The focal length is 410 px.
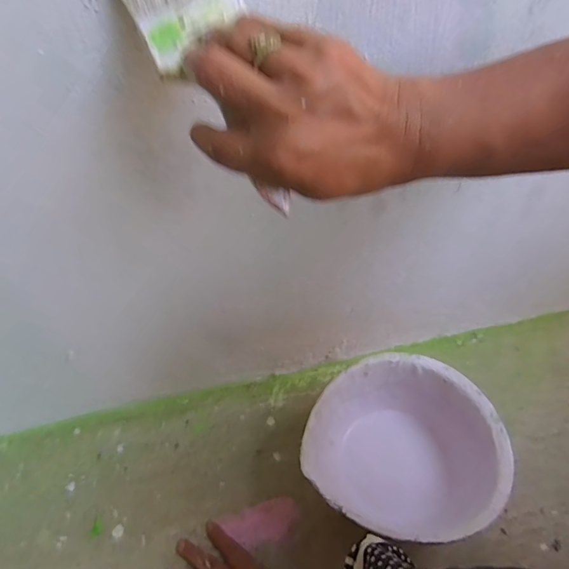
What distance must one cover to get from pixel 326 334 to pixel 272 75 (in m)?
0.480

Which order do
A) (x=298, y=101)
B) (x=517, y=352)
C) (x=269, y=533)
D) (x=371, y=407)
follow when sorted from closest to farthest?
1. (x=298, y=101)
2. (x=269, y=533)
3. (x=371, y=407)
4. (x=517, y=352)

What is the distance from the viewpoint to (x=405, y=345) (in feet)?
2.347

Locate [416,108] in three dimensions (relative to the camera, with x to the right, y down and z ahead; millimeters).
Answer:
(73, -97, 229)

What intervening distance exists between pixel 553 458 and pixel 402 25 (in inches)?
24.47

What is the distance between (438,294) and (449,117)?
447 mm

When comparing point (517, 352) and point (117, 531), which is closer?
point (117, 531)

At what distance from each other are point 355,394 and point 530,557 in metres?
0.291

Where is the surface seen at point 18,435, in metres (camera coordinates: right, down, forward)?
(-0.404, 0.230, 0.629)

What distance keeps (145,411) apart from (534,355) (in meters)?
0.658

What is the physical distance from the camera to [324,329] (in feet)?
2.089

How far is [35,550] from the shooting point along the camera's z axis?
0.539 m

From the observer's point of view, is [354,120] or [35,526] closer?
[354,120]

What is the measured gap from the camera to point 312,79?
207 millimetres

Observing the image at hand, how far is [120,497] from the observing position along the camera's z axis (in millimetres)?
580

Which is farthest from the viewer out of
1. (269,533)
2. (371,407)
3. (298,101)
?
(371,407)

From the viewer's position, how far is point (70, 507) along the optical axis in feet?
1.877

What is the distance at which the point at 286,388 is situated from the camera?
0.686 m

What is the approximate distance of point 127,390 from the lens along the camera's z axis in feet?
2.063

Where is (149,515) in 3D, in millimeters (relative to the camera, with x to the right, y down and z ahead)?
(-184, 315, 565)

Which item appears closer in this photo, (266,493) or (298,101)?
(298,101)

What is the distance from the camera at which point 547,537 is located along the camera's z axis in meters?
0.544

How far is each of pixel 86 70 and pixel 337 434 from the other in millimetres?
514
